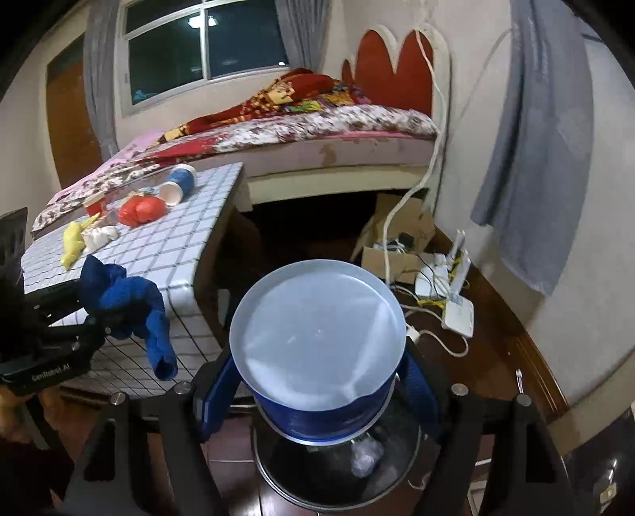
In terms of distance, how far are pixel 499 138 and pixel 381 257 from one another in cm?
53.7

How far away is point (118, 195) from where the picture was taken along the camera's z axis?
62.1 centimetres

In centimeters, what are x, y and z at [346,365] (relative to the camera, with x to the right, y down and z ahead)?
(1.0, 3.3, 8.3)

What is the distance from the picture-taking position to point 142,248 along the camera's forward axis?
30.2 cm

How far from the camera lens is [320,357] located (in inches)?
3.39

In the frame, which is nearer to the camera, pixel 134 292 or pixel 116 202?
pixel 134 292

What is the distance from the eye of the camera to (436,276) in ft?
2.618

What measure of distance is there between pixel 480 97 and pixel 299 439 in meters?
0.935

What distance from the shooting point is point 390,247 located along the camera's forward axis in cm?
90.8

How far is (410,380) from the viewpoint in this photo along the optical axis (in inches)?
3.35

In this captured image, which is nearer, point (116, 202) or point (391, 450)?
point (391, 450)

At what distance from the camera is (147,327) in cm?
13.8

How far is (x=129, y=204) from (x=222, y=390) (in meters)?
0.460

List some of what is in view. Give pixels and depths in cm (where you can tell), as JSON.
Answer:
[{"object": "blue paper cup", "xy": [318, 341], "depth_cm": 9.1}, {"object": "checked table", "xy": [167, 254], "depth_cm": 27.5}, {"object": "sock", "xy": [127, 302], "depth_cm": 13.3}, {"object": "cardboard box", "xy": [397, 238], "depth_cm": 97.4}, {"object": "red bag", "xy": [141, 210], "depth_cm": 35.7}, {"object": "yellow bag", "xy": [76, 242]}]

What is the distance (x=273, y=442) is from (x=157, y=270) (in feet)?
1.035

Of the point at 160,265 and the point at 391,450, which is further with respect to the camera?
the point at 391,450

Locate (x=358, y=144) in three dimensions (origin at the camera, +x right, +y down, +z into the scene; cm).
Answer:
(13.0, -42.6, 72.2)

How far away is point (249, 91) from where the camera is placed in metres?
1.608
